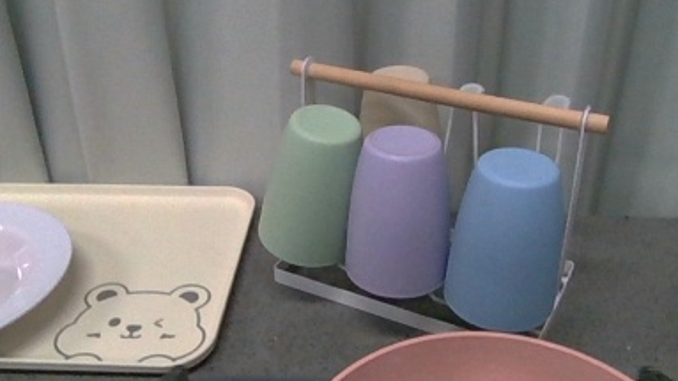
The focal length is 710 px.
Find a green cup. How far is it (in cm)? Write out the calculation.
Position in the image: (301, 227)
Opposite edges: (297, 265), (321, 104)
Apparent size = sqrt((321 - 297)^2 + (265 - 104)^2) = 163 px
Actual size ≈ 12.3 cm
Distance = focal length * actual size / apparent size = 710 * 12.3 / 163 = 53.6 cm
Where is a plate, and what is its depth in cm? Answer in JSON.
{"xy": [15, 248], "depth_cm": 64.2}
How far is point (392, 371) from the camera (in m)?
0.39
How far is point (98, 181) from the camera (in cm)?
74.0
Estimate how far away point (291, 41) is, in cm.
63.8
